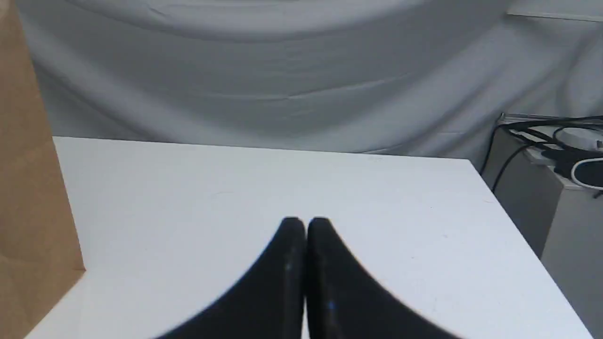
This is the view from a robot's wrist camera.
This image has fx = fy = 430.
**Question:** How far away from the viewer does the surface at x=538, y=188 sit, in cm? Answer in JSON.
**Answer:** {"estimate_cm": 108.4}

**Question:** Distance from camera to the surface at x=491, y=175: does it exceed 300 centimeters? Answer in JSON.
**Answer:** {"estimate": false}

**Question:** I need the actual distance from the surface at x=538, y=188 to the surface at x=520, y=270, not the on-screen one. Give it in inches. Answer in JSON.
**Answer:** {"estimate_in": 28.5}

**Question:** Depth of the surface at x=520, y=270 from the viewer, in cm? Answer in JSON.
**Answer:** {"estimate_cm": 45.6}

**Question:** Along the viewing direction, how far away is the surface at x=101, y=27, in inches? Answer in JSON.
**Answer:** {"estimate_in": 43.1}

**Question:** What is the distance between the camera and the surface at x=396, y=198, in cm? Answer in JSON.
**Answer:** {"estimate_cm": 58.0}

